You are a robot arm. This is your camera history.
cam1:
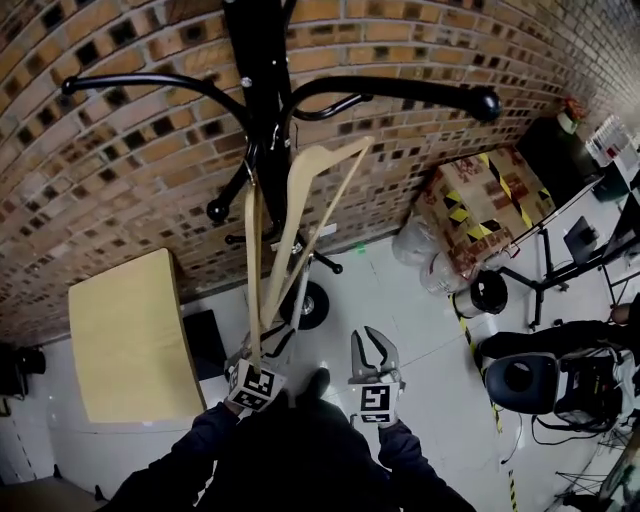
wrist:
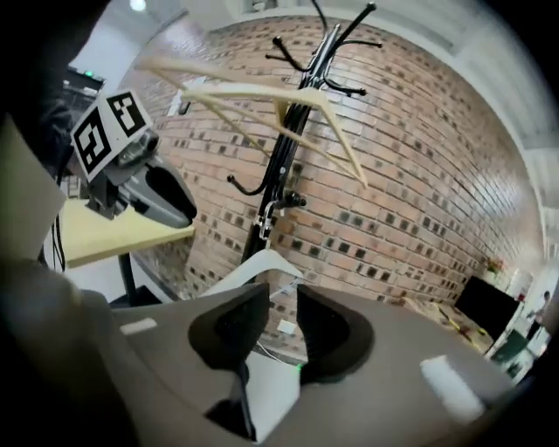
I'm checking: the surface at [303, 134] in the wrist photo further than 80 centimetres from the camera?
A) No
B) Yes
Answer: A) No
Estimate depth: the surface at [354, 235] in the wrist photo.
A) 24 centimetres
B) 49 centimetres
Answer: B) 49 centimetres
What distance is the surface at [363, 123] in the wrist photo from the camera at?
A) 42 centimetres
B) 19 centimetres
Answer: A) 42 centimetres
